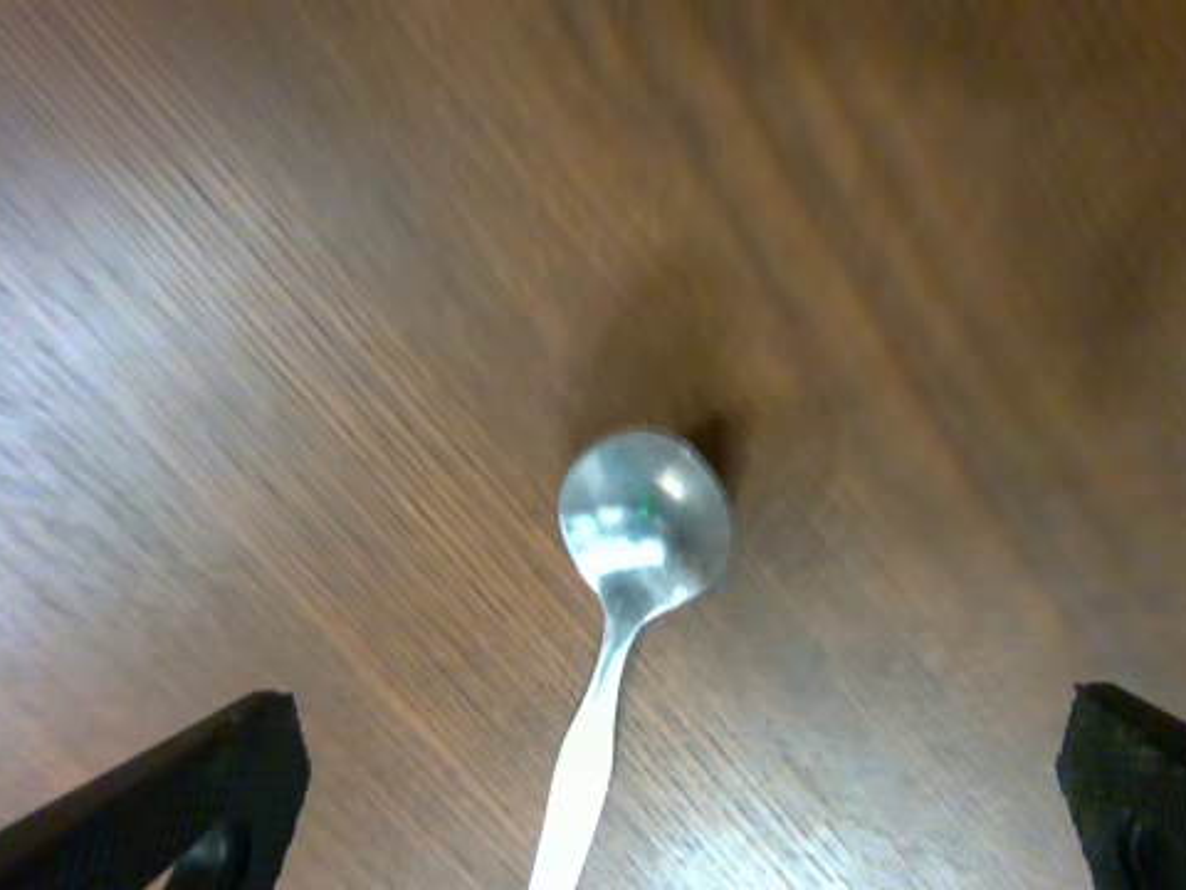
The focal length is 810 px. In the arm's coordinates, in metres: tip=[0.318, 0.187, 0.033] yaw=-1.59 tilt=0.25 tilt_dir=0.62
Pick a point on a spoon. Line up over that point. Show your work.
Spoon: at (646, 505)
Spot straight below the gripper: (722, 583)
Error right in the image ≈ -0.008 m
Error up in the image ≈ 0.020 m
Image right, in the arm's axes = (cos(yaw), sin(yaw)) = (cos(-1.59), sin(-1.59)) = (-0.019, -1.000)
Image up, in the arm's axes = (-sin(yaw), cos(yaw)) = (1.000, -0.019)
Move = error right * image right + error up * image up = -0.008 * (-0.019, -1.000) + 0.020 * (1.000, -0.019) = (0.020, 0.008) m
New position = tip + move = (0.318, 0.187) + (0.020, 0.008) = (0.338, 0.195) m
Distance to move = sqrt(0.020^2 + 0.008^2) = 0.022 m
Lined up before the move (within 0.02 m)? 0.022 >= 0.02, so no
